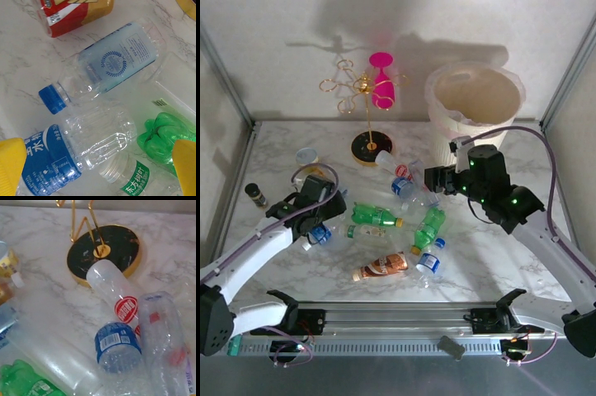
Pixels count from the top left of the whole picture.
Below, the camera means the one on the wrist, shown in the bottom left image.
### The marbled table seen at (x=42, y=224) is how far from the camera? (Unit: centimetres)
Looks like 65.8 centimetres.

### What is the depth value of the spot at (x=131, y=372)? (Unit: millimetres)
Approximately 312 millimetres.

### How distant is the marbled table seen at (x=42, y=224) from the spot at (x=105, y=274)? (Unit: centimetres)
Estimated: 32.4 centimetres.

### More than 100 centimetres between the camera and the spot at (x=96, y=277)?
no

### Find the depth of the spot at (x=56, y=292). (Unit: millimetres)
Roughly 513 millimetres.

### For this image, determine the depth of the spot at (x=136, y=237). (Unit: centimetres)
Around 50.7 centimetres.

